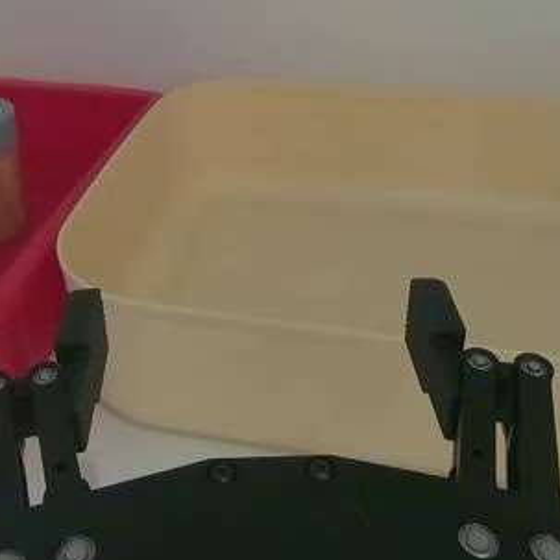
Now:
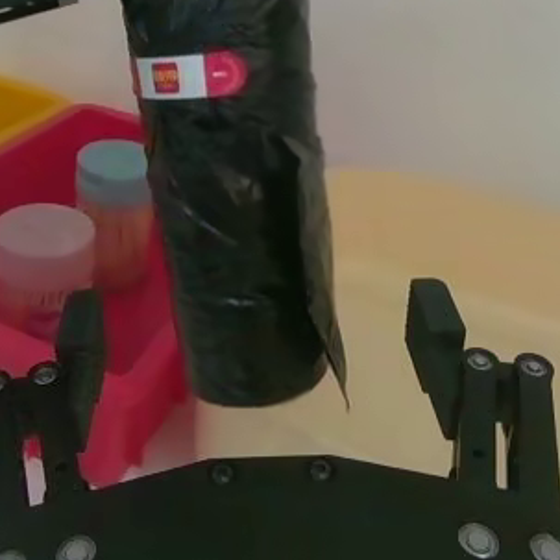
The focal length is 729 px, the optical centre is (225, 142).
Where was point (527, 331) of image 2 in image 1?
[401, 205]
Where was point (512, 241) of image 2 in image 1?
[372, 123]
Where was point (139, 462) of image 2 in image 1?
hidden
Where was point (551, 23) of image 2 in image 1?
out of view
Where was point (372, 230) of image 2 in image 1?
[241, 140]
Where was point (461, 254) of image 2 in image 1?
[328, 146]
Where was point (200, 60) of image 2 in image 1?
moved
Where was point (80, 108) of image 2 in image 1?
out of view
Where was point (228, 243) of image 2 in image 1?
moved
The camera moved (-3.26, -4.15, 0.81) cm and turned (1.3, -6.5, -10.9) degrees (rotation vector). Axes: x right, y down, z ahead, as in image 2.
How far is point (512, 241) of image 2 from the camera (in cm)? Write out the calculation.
Same point in image 1: (372, 123)
Lens distortion: small
Corrected for the turn = (372, 123) rotated by (-1.3, 6.5, 10.9) degrees = (459, 176)
Parallax in y = 176 - 241 = -65 px
Pixels from centre = 176 - 142 = 34 px
Depth = (focal length × move down - pixels from centre × move ahead) / parallax = (729 × (-4.15) - 34 × 0.81) / (-65) = (-3025.35 - 27.54) / (-65) = -3052.89 / (-65) = 47.0 cm
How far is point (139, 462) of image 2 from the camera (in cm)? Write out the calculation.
Same point in image 1: hidden, so can't triangulate
Estimated depth ≈ 33.0 cm
